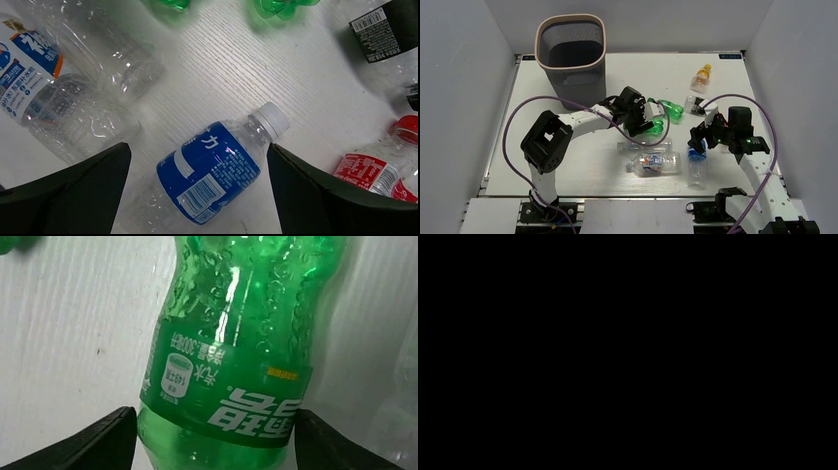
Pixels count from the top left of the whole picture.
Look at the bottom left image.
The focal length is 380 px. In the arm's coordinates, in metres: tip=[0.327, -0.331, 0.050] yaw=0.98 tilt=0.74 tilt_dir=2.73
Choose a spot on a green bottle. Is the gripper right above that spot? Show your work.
Green bottle: pixel (240, 332)
Where the gripper would land: (214, 416)
Error right in the picture ~ 0.013 m
Error up in the picture ~ 0.034 m
Picture right, in the arm's axes = (cos(yaw), sin(yaw)) = (cos(0.98), sin(0.98)) = (0.557, 0.830)
Picture up, in the arm's axes = (-sin(yaw), cos(yaw)) = (-0.830, 0.557)
Move = error right * picture right + error up * picture up = 0.013 * (0.557, 0.830) + 0.034 * (-0.830, 0.557) = (-0.021, 0.030) m
Target = tip + move = (0.327, -0.331) + (-0.021, 0.030) = (0.306, -0.301) m
Distance to move = sqrt((-0.021)**2 + 0.030**2) = 0.037 m
Lined up (within 0.02 m)? 0.037 >= 0.02, so no
